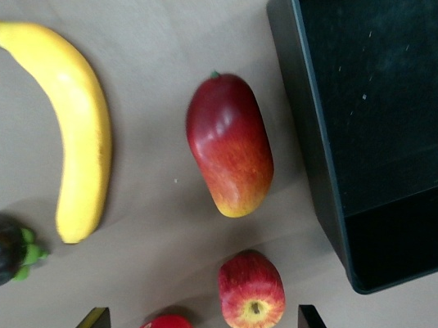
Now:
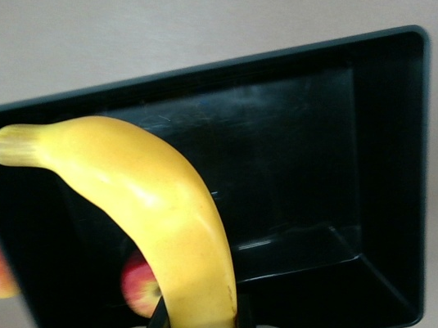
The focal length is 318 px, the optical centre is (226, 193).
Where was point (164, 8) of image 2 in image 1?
out of view
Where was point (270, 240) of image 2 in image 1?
out of view
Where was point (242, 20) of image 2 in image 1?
out of view
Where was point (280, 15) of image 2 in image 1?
out of view
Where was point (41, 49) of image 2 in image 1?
out of view
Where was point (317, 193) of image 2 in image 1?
out of view
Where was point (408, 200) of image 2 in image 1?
out of view
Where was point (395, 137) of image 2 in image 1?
out of view
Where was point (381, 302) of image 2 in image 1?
out of view
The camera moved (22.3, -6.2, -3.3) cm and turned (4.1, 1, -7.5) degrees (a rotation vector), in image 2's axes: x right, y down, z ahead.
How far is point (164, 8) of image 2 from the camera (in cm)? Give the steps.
In image 1: out of view, so can't triangulate
Depth ≈ 27.5 cm
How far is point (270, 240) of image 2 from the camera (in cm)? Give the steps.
In image 1: out of view, so can't triangulate
Depth ≈ 35.0 cm
